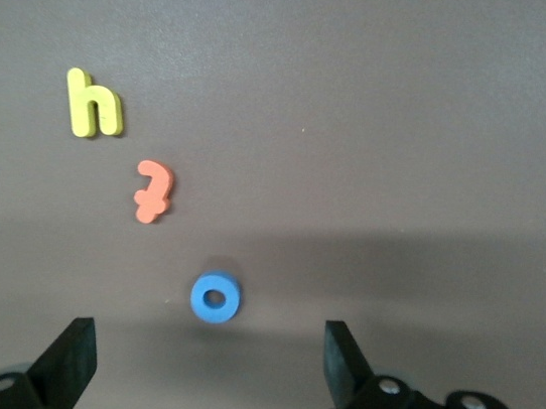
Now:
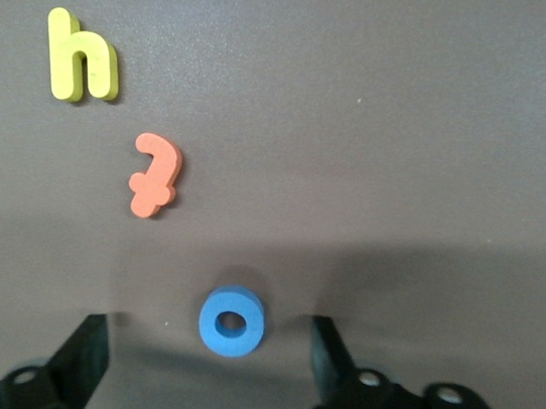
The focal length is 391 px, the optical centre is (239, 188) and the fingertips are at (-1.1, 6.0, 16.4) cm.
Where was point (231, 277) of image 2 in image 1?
[215, 264]
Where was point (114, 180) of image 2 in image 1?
[122, 196]
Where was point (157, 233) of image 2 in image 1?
[157, 234]
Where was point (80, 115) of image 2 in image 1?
[94, 147]
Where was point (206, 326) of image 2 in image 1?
[196, 301]
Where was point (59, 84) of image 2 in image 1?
[78, 125]
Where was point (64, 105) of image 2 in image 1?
[82, 139]
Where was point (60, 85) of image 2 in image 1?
[79, 125]
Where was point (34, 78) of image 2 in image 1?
[58, 119]
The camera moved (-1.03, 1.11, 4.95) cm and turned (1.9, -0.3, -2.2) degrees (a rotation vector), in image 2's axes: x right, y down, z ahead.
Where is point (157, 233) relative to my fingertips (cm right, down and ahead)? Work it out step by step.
Match in image 1: (157, 234)
Lens distortion: small
Corrected for the turn = (157, 234) rotated by (-1.9, 0.3, 2.2) degrees = (157, 244)
Disparity in y = 244 - 233 = 11 px
Pixels from centre = 244 - 188 = 56 px
Depth = (focal length * move down - pixels from centre * move ahead) / disparity = (391 * 1.11 - 56 * 4.95) / 11 = (434.01 - 277.2) / 11 = 156.81 / 11 = 14.3 cm
Right of the camera = (x - centre x) * depth / focal length = (157 - 239) * 14.3 / 391 = -3.0 cm
Down from the camera = (y - centre y) * depth / focal length = (233 - 188) * 14.3 / 391 = 1.6 cm
From the fingertips = (right, down, depth) - fingertips = (-3.0, 1.6, 14.3) - (-1.1, 6.0, 16.4) = (-1.9, -4.4, -2.1) cm
Would the fingertips close on that exact spot? no
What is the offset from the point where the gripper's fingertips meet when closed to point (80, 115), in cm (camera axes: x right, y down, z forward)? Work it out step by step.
Match in image 1: (94, 147)
Lens distortion: small
Corrected for the turn = (94, 147) rotated by (-1.9, 0.3, 2.2) degrees = (98, 155)
Disparity in y = 155 - 115 = 40 px
Pixels from centre = 155 - 188 = -33 px
Depth = (focal length * move down - pixels from centre * move ahead) / disparity = (391 * 1.11 - (-33) * 4.95) / 40 = (434.01 - (-163.35)) / 40 = 597.36 / 40 = 14.9 cm
Right of the camera = (x - centre x) * depth / focal length = (80 - 239) * 14.9 / 391 = -6.1 cm
Down from the camera = (y - centre y) * depth / focal length = (115 - 188) * 14.9 / 391 = -2.8 cm
From the fingertips = (right, down, depth) - fingertips = (-6.1, -2.8, 14.9) - (-1.1, 6.0, 16.4) = (-5.0, -8.8, -1.5) cm
Would the fingertips close on that exact spot? no
